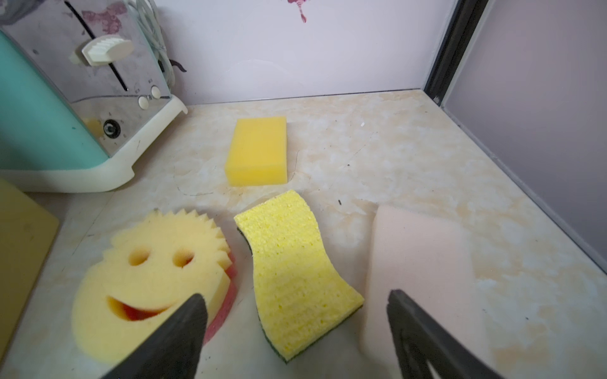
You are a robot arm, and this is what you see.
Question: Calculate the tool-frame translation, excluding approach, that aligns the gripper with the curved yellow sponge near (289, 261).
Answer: left 0.8 cm, down 4.0 cm

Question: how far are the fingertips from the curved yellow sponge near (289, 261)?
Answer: about 7.6 cm

